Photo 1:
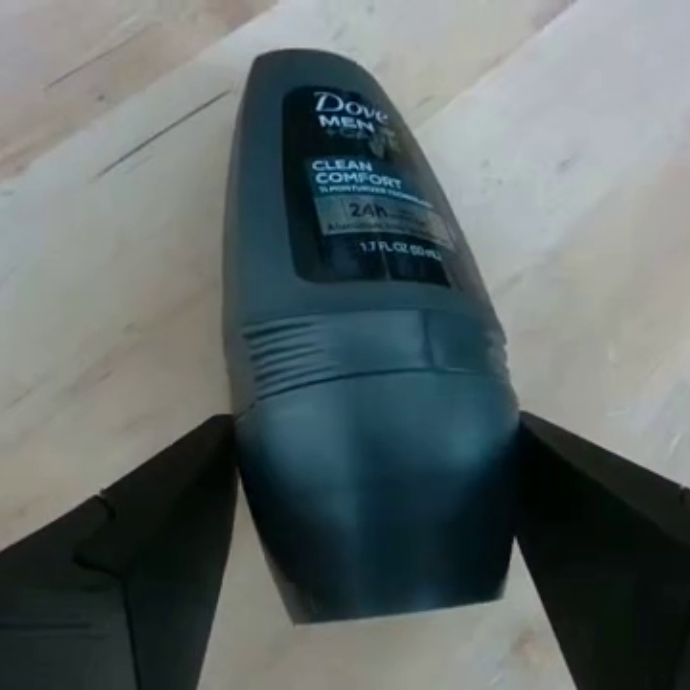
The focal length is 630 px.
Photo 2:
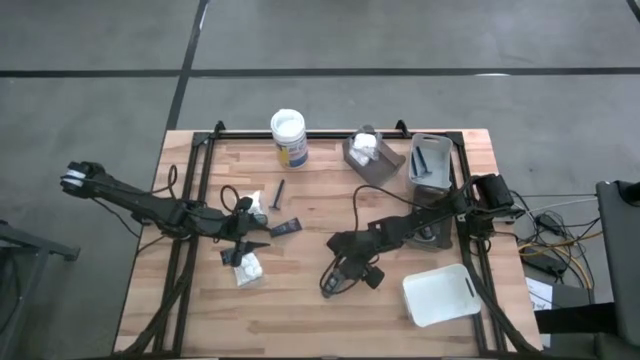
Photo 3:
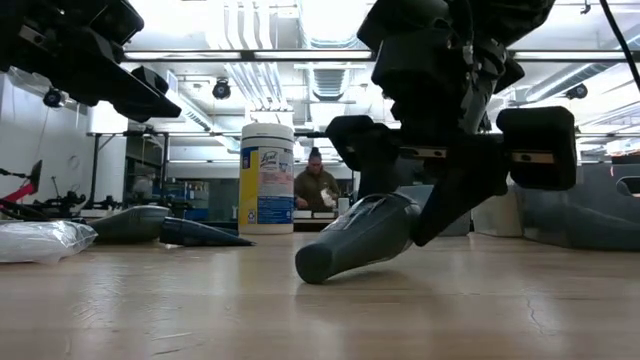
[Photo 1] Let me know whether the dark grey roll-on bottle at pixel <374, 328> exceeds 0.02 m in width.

Yes

